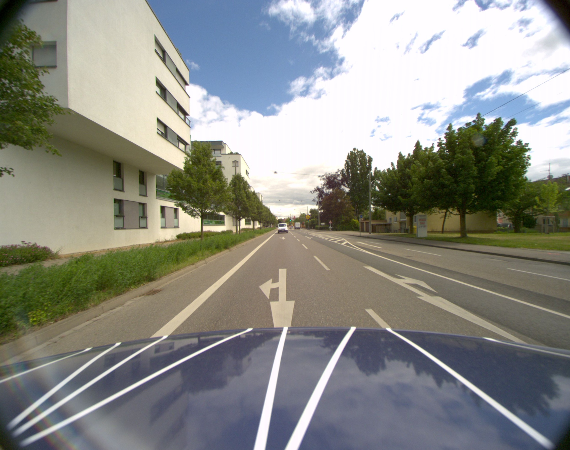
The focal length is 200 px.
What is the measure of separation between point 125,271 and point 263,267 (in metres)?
4.39

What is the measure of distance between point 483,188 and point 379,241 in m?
8.72

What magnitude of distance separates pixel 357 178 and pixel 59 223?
231 feet

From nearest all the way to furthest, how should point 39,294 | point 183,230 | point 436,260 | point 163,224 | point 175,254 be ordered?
point 39,294, point 175,254, point 436,260, point 163,224, point 183,230

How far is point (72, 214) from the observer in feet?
38.4

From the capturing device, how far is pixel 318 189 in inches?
2900

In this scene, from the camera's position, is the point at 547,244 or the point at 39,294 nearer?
the point at 39,294

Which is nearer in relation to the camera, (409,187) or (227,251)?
(227,251)

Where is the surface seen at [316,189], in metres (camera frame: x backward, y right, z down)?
(-70.73, 10.73, -13.24)

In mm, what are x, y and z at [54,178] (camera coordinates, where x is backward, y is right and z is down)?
(-10802, -12510, -2639)

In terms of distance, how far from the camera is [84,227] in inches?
486

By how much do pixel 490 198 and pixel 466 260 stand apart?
31.9 feet

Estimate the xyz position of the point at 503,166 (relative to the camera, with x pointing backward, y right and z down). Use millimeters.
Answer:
(-14729, 15994, -4448)

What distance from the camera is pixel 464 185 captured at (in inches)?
586

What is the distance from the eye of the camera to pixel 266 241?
67.4ft

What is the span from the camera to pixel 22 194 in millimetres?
9467

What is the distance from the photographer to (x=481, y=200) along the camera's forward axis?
15467 millimetres

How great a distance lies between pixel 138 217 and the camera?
17100mm

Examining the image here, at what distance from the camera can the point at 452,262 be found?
8726mm

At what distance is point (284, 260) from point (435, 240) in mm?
16074

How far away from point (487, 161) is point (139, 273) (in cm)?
2202

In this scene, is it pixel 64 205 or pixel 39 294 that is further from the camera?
pixel 64 205

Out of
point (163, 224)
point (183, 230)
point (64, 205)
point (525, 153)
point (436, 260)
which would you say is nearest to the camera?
point (436, 260)
